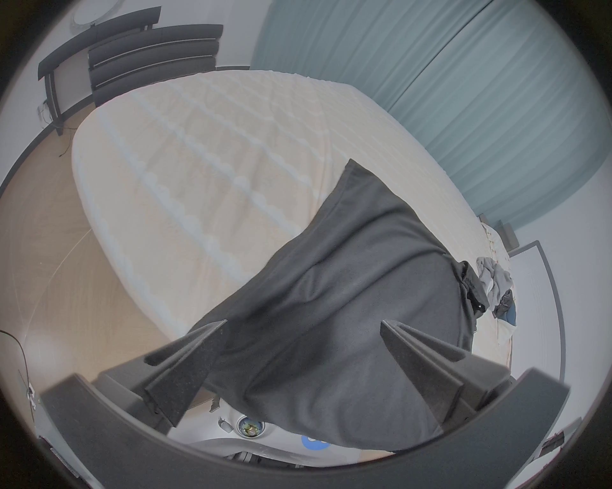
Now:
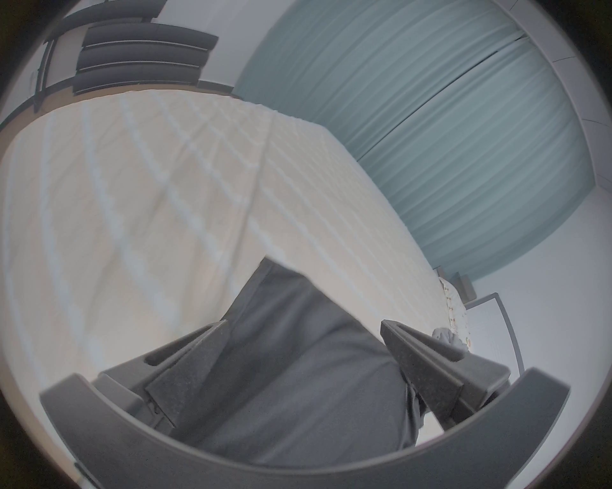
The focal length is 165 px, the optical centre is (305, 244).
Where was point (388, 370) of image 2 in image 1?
[442, 261]
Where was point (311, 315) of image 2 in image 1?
[383, 199]
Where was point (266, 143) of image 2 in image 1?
[318, 101]
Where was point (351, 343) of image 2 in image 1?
[412, 225]
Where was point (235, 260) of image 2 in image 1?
[332, 162]
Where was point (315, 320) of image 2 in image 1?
[386, 202]
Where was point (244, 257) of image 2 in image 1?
[336, 161]
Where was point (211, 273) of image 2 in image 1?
[322, 166]
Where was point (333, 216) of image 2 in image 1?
[380, 149]
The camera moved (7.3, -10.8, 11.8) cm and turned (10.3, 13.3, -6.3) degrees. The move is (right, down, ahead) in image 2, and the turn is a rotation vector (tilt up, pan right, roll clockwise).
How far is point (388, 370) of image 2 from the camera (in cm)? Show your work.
Match in image 1: (442, 261)
Lens distortion: too large to triangulate
Depth ~ 24.4 cm
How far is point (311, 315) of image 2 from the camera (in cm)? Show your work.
Match in image 1: (383, 199)
Lens distortion: too large to triangulate
Depth ~ 20.2 cm
